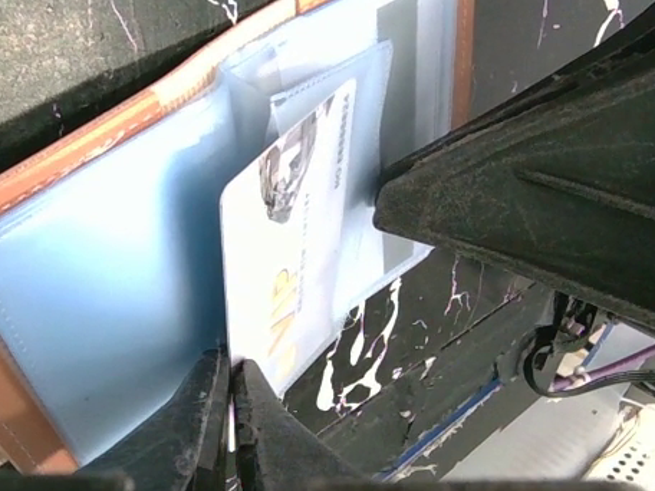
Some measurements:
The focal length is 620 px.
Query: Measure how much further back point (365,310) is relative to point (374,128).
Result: 0.06 m.
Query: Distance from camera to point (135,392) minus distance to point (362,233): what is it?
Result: -0.04 m.
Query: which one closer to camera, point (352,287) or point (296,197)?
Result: Point (296,197).
